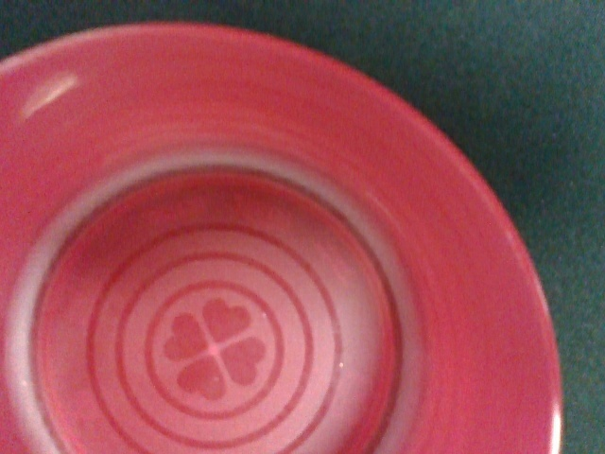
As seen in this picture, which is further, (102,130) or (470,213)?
(102,130)

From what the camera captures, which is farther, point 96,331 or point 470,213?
point 96,331

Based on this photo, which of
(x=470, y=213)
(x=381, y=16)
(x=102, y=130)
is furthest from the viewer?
(x=381, y=16)

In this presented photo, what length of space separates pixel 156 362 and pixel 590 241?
0.336 ft

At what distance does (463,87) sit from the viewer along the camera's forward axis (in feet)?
0.437

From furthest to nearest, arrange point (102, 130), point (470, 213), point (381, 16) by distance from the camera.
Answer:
point (381, 16), point (102, 130), point (470, 213)

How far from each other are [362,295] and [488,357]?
0.035m

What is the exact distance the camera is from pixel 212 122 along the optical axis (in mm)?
115

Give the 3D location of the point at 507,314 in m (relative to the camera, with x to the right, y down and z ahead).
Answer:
(0.033, 0.014, 0.094)

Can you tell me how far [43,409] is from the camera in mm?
131

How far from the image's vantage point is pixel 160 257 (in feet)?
0.435

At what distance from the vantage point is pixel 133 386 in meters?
0.132

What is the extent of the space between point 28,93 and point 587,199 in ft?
0.382

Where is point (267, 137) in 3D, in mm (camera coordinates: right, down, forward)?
(-7, -19, 118)

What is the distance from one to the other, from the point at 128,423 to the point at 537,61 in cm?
12.5

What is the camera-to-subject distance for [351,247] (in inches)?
5.14

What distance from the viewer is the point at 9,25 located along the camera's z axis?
13.5 cm

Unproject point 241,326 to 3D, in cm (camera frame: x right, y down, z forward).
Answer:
(-1.4, 2.3, 13.2)

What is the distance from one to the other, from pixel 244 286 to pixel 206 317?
0.037 ft

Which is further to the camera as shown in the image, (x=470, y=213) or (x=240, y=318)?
(x=240, y=318)

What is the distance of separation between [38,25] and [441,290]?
109 millimetres

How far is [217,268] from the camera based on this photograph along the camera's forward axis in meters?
0.132

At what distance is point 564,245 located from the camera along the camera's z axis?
13.2cm
